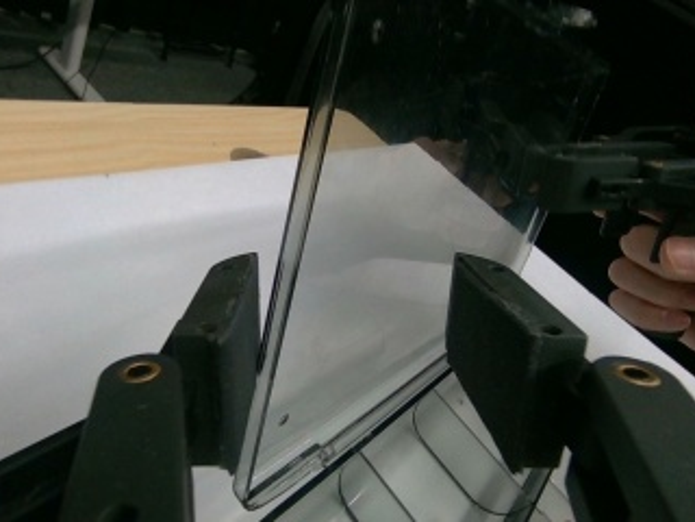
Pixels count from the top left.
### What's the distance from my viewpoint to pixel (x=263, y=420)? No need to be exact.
10 cm

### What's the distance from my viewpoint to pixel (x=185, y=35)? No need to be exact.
220 cm

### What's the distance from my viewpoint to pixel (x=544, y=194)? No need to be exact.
21 cm

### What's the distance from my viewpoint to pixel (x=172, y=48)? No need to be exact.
215 cm

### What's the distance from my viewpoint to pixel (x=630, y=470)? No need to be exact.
5 cm

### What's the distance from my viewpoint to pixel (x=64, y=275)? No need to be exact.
18 cm

